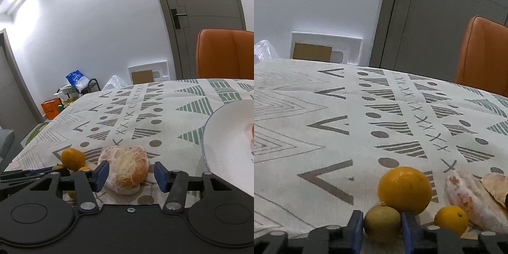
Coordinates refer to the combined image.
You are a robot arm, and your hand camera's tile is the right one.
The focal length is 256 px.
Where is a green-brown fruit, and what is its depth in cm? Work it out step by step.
Pixel: (382, 222)
Opposite edges: (382, 204), (382, 243)
Span in the image = 243 - 204 = 39 px
Physical span ≈ 2.3 cm
Distance from the camera = focal length × physical span / span in the image = 256 × 2.3 / 39 = 15.1 cm
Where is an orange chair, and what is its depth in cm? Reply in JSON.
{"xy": [506, 64], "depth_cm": 72.7}
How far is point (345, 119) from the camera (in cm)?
27.9
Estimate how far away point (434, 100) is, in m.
0.376
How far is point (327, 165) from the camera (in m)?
0.209
